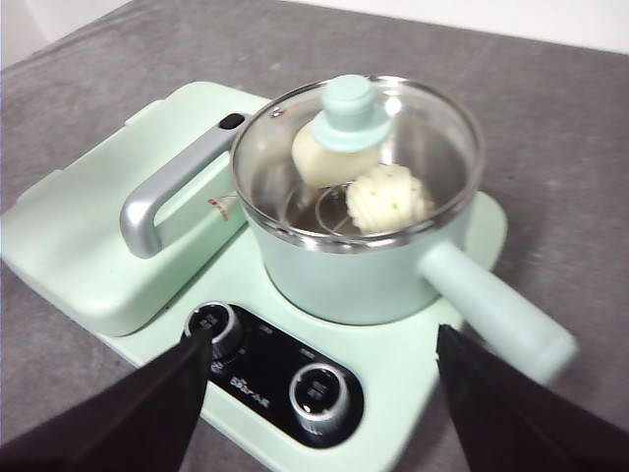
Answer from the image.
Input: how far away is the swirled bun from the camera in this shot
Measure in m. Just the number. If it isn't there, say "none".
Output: 0.283
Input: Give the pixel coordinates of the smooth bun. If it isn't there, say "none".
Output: (319, 158)
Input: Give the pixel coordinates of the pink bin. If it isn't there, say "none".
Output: none
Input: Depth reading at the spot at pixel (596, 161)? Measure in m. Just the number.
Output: 0.453
